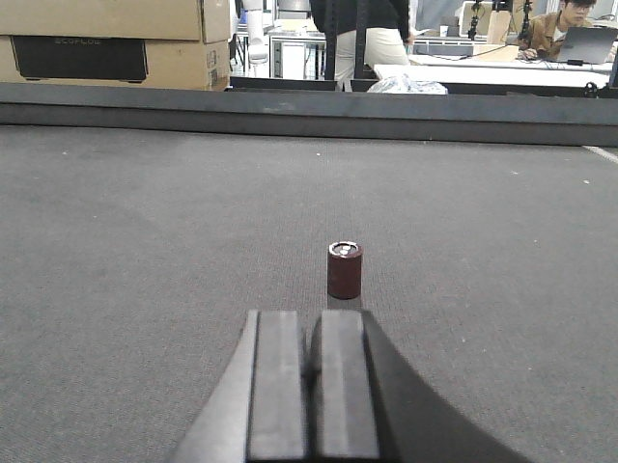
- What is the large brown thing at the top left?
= A cardboard box
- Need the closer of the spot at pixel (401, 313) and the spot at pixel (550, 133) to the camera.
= spot at pixel (401, 313)
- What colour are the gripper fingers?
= Dark grey or black
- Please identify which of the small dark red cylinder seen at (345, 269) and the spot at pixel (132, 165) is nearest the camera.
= small dark red cylinder seen at (345, 269)
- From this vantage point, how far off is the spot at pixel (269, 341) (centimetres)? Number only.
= 9.8
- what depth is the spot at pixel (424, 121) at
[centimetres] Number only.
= 86.0
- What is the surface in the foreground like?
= It is a flat, plain dark grey surface with a raised edge at the back.
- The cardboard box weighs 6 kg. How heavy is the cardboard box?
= 6 kg
